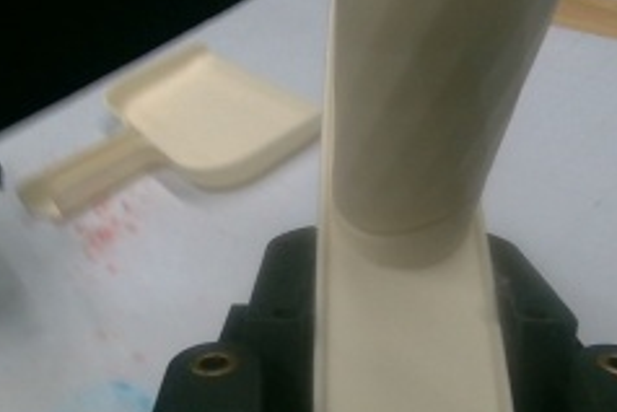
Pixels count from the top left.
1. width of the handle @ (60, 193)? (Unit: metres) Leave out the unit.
0.030
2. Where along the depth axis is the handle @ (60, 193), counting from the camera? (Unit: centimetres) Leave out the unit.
34.0
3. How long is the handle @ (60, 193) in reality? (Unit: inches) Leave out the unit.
3.2
